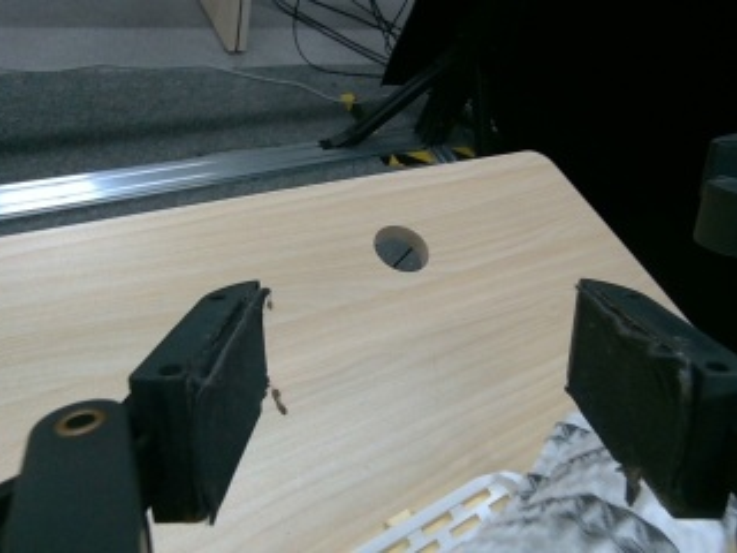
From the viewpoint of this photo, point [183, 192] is 118.0 centimeters away.
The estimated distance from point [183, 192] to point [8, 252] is 89.7 centimeters.
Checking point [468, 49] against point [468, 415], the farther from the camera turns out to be point [468, 49].
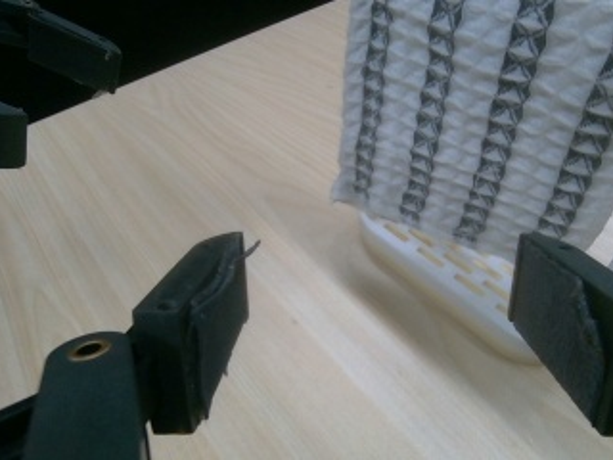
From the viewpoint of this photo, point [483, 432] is 21.1 centimeters away.
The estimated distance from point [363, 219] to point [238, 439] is 15.5 centimeters.
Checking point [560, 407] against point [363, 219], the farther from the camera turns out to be point [363, 219].
